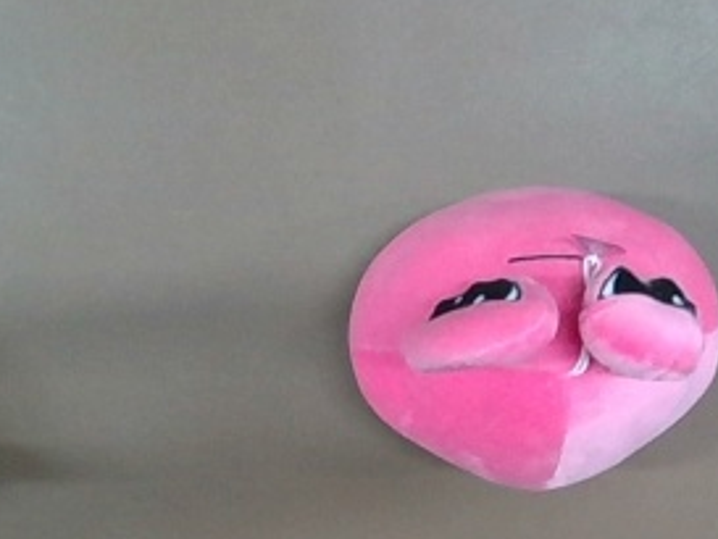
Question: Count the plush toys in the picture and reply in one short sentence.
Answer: There is one plush toy.

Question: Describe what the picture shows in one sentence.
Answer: A rounded pink plush toy with black-and-white eye details and a white cord lies on a plain grey surface at the right side of the view.

Question: In this picture, how far from the camera is pixel [85, 98]? Round it. Answer in a sentence.
Answer: The distance between the camera and pixel [85, 98] comes out to 62cm.

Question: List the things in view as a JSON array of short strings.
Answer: ["pink plush toy", "grey surface"]

Question: Is pixel [69, 329] nearer the camera than the toy located at [537, 337] is?
Answer: no

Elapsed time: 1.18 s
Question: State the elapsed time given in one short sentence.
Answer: The elapsed time is 1.18 s.

